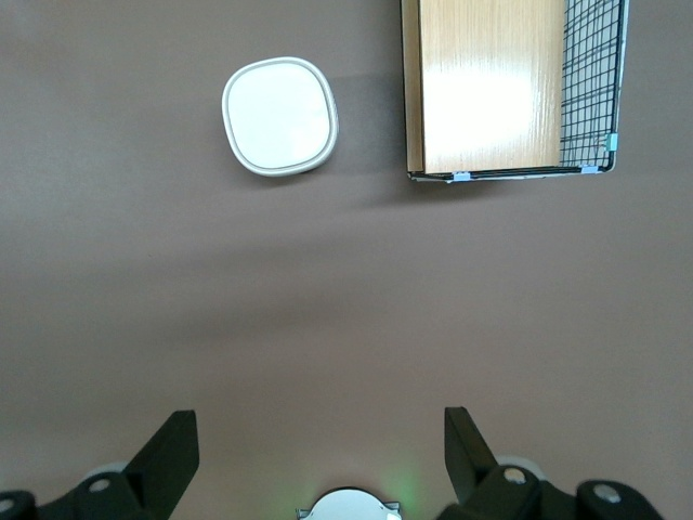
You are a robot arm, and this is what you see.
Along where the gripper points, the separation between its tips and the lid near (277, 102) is 35.7 centimeters.
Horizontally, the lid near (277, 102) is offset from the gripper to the left.
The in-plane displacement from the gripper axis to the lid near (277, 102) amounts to 7.8 centimeters left and 19.4 centimeters up.
